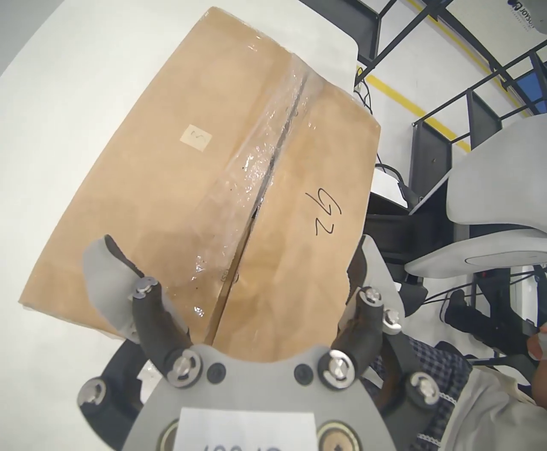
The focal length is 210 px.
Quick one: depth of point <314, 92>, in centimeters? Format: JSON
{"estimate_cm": 21.7}
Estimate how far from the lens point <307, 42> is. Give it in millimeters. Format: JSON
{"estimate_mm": 458}
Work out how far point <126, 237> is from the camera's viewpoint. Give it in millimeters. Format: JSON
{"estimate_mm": 138}
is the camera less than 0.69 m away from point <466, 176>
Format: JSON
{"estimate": true}
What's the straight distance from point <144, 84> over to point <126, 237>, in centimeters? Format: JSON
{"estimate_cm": 31.2}
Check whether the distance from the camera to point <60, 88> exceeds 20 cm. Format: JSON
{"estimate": true}
